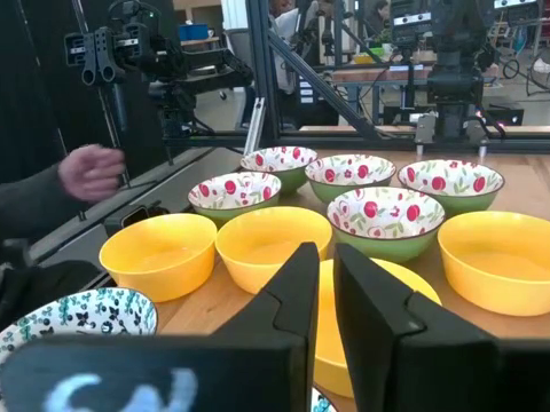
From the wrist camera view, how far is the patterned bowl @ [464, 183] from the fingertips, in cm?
44.1 centimeters
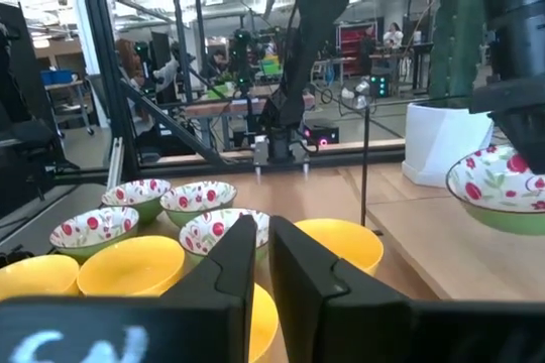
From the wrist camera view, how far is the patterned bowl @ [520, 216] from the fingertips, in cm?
36.4 centimeters
